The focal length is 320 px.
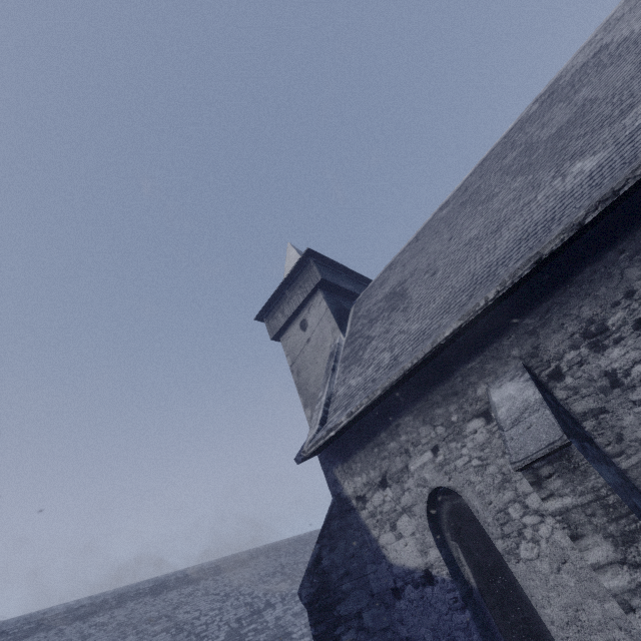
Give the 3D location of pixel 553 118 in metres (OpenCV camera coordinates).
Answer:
(5.63, -4.88, 7.75)

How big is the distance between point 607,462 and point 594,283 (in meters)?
2.33

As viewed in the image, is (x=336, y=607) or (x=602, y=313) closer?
(x=602, y=313)

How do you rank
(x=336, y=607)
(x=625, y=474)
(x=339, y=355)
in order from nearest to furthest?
(x=625, y=474), (x=336, y=607), (x=339, y=355)

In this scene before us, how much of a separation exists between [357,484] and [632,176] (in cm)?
661

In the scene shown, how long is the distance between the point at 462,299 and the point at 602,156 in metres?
3.03

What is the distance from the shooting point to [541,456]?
3471 millimetres

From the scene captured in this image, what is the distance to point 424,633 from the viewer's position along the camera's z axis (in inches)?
201

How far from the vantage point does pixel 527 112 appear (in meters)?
9.66

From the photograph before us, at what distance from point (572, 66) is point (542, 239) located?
7.70 metres

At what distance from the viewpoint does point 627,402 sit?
156 inches

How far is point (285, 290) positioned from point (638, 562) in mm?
12900

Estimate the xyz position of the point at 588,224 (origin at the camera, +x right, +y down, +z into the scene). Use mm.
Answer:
(3651, -1303, 4367)

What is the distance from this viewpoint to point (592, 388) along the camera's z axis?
167 inches

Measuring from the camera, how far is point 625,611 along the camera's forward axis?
2.84 metres

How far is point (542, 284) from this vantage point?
4.93m

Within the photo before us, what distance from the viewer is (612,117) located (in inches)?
220

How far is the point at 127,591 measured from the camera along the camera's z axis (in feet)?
58.3

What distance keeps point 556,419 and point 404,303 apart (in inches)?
203

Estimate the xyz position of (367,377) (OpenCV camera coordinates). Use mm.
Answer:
(1101, 1337, 7574)

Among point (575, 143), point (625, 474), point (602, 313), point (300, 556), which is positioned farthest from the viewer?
point (300, 556)

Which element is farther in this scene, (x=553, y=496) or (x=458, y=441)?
(x=458, y=441)

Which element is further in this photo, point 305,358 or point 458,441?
point 305,358
